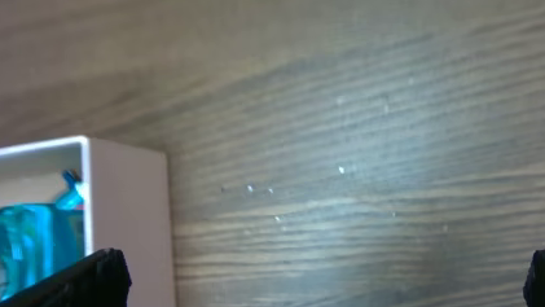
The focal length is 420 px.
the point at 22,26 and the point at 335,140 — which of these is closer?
the point at 335,140

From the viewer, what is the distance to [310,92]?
346 mm

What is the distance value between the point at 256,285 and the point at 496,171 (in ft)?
0.670

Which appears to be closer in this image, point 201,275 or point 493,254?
point 493,254

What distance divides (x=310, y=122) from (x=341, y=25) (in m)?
0.087

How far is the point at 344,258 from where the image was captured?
12.78 inches

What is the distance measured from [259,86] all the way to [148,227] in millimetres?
140

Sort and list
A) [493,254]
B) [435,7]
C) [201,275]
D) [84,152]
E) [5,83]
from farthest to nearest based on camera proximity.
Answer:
[5,83]
[201,275]
[435,7]
[493,254]
[84,152]

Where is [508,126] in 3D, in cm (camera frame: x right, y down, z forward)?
(18.0, -2.0, 30.1)

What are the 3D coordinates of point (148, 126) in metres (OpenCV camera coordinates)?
(-0.107, -0.025, 0.382)

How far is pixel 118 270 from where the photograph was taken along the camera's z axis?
10.0cm

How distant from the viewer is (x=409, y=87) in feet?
1.063

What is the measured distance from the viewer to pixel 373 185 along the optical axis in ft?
1.064

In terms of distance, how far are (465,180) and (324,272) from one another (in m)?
0.129

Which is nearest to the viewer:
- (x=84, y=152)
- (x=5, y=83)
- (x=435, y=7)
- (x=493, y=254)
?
(x=84, y=152)

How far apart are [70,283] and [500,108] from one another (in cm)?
31.1

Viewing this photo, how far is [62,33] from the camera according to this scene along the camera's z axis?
16.49 inches

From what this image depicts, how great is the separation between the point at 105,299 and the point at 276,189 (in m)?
0.254

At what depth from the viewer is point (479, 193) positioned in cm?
30.2

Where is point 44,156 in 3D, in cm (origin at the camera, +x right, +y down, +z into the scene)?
(-15.6, 0.1, 31.1)

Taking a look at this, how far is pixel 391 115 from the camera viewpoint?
1.069 feet

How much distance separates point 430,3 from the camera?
1.069 ft
